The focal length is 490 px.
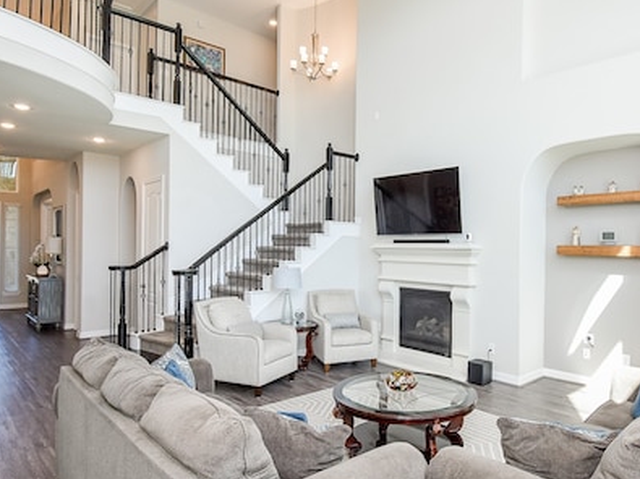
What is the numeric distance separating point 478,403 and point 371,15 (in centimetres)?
539

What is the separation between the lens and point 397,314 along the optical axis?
20.2 ft

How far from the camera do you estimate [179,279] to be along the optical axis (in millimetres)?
6131

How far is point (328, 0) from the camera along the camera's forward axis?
28.4 feet

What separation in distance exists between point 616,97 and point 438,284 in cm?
268

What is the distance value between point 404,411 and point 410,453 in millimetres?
1235

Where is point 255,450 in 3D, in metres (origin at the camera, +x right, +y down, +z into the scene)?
(-0.20, 0.70, 1.62)

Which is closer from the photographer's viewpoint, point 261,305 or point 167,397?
point 167,397

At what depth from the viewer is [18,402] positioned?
15.9 feet

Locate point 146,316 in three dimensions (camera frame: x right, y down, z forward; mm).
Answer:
(-2512, 1153, 7592)

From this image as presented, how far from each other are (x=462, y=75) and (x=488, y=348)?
3.18m

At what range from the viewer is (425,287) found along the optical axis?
19.1ft

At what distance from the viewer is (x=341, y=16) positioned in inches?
332

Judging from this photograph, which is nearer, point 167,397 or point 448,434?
point 167,397

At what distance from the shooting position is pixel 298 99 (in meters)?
9.14

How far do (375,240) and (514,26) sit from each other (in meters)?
3.09

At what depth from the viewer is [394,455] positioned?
6.06 ft

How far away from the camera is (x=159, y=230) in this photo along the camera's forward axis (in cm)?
726

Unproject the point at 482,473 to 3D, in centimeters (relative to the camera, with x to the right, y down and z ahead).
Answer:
(60, 86, 170)

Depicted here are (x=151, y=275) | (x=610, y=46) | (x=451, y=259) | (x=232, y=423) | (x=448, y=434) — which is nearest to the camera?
(x=232, y=423)

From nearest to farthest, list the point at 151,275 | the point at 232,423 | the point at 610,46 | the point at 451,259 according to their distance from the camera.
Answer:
the point at 232,423 < the point at 610,46 < the point at 451,259 < the point at 151,275

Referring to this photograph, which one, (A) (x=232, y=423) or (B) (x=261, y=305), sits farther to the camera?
(B) (x=261, y=305)

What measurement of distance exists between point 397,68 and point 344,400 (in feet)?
15.3
